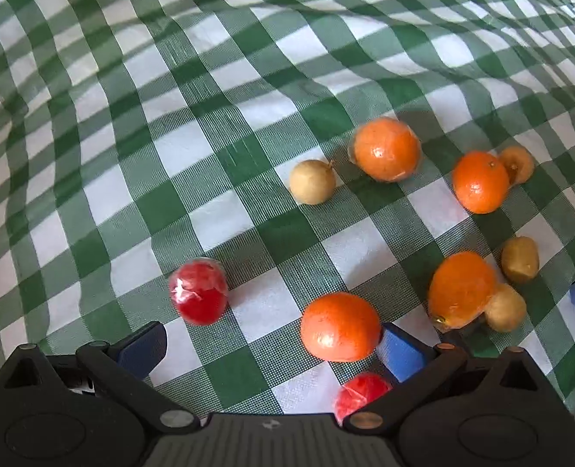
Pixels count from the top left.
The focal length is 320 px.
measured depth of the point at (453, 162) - 19.2 centimeters.
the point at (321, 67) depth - 22.5 centimeters.
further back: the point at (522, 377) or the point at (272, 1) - The point at (272, 1).
